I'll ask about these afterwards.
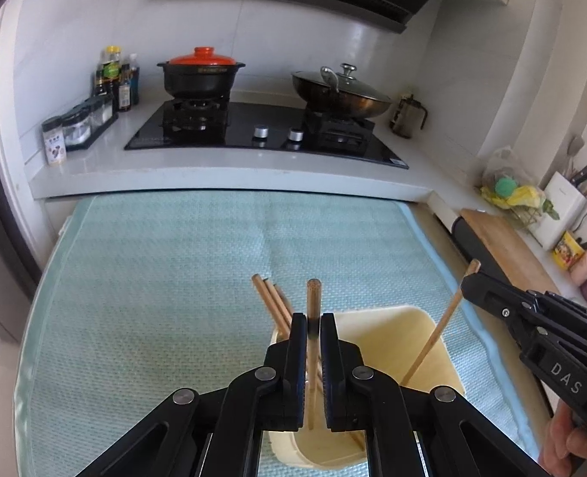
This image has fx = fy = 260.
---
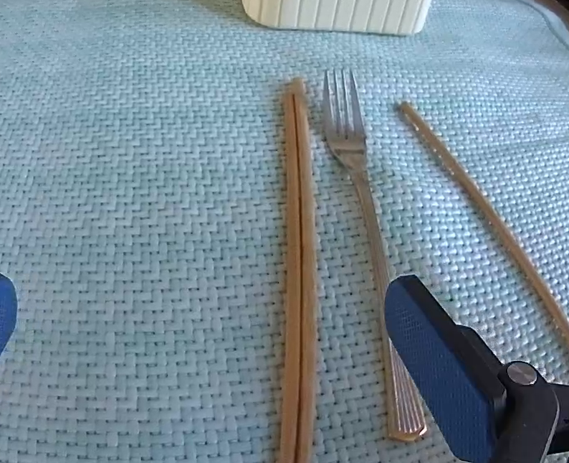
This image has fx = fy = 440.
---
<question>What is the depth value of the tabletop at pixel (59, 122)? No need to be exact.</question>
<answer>around 23 cm</answer>
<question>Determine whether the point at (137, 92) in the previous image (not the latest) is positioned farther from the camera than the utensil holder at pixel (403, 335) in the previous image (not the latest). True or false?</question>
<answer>true</answer>
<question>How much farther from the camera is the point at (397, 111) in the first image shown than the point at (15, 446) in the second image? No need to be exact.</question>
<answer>84 cm</answer>
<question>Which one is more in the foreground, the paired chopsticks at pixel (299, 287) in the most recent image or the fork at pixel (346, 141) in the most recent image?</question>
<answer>the paired chopsticks</answer>
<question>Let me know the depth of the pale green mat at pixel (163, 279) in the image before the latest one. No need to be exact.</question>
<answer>around 35 cm</answer>
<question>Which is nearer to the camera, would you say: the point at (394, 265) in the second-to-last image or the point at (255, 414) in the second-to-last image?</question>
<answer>the point at (255, 414) in the second-to-last image</answer>
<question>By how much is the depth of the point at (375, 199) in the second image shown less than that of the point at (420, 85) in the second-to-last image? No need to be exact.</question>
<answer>68 cm</answer>
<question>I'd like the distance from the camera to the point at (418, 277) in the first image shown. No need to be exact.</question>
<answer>around 46 cm</answer>
